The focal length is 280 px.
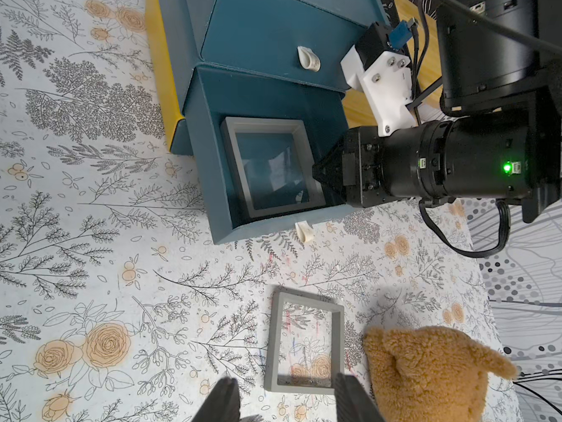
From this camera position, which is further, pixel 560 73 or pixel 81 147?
pixel 81 147

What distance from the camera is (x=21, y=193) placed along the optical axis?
284 millimetres

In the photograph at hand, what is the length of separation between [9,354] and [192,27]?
310 mm

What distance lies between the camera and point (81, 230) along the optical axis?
297mm

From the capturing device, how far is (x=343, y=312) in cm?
41.1

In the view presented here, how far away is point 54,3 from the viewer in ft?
1.212

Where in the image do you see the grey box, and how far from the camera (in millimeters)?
(305, 344), 375 millimeters

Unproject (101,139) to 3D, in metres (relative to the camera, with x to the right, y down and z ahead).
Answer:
(-0.212, -0.078, 0.340)

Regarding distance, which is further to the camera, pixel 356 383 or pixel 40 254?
pixel 40 254

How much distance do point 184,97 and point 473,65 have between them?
24.5cm

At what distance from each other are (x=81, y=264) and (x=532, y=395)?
2.993ft

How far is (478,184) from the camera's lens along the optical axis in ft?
0.635

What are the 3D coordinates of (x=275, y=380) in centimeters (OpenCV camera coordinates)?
(-0.6, 19.1, 32.8)

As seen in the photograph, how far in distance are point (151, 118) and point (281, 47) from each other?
0.207m

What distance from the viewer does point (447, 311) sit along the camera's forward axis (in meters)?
0.549

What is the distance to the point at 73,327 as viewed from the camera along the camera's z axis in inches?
10.44

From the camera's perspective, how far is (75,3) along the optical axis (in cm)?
38.3

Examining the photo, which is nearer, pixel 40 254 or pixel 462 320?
pixel 40 254
